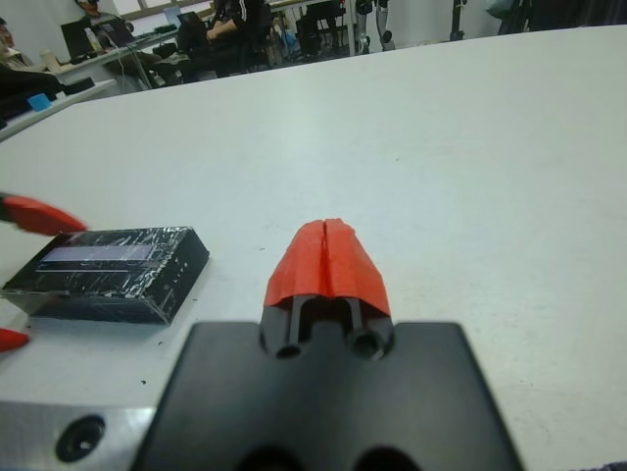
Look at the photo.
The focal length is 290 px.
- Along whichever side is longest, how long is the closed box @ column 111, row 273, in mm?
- Approximately 112 millimetres
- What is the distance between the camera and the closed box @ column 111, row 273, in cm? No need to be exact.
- Approximately 16 centimetres
